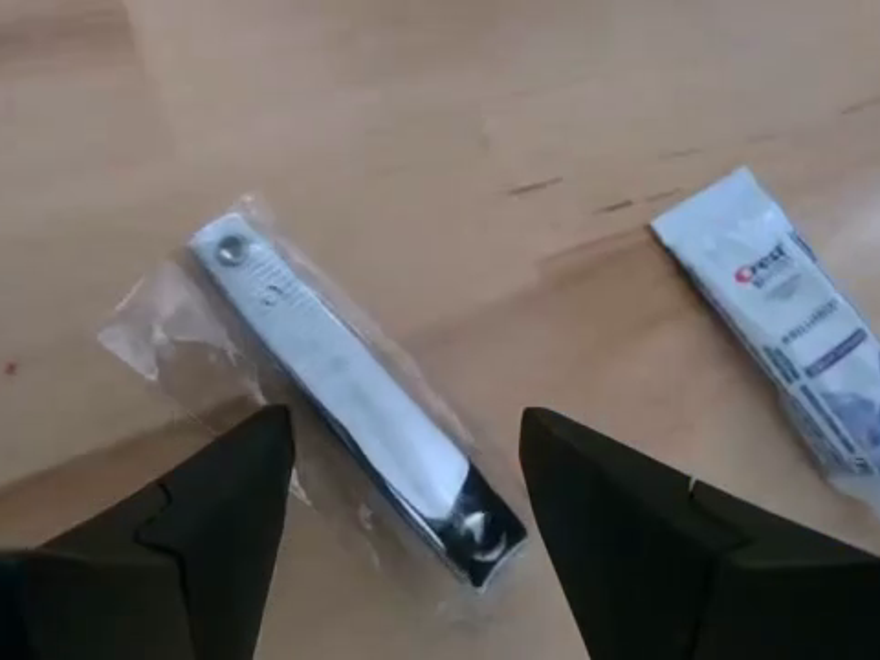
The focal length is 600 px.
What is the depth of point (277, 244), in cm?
11.5
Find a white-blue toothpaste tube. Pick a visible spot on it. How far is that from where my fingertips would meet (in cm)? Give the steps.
Where the fingertips would meet: at (410, 439), depth ~ 11.0 cm
White-blue toothpaste tube: at (809, 349), depth ~ 13.1 cm
Forward = object depth - fingertip depth = 13.1 - 11.0 = 2.1 cm
Right of the fingertips ~ 9.1 cm
Down from the fingertips ~ -1.6 cm
Total distance = sqrt(forward**2 + right**2 + down**2) = sqrt(2.1**2 + 9.1**2 + (-1.6)**2) = 9.5 cm
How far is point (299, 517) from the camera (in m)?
0.110
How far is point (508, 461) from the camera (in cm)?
12.3
